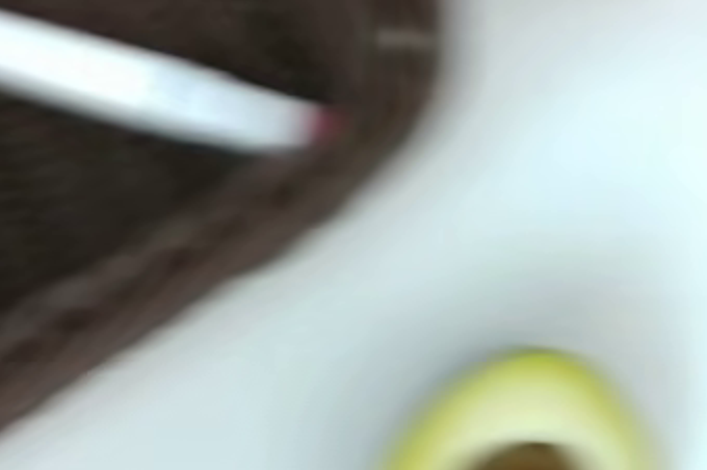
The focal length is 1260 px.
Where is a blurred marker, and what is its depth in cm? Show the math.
Position in the image: (73, 63)
Edges: (54, 107), (74, 32)
Apparent size = √((74 - 54)² + (107 - 32)²) = 78 px
Physical size ≈ 1.8 cm
Distance = focal length · physical size / apparent size = 1260 · 1.8 / 78 = 29.1 cm
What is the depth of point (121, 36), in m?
0.309
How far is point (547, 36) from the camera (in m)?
0.315
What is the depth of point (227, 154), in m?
0.302
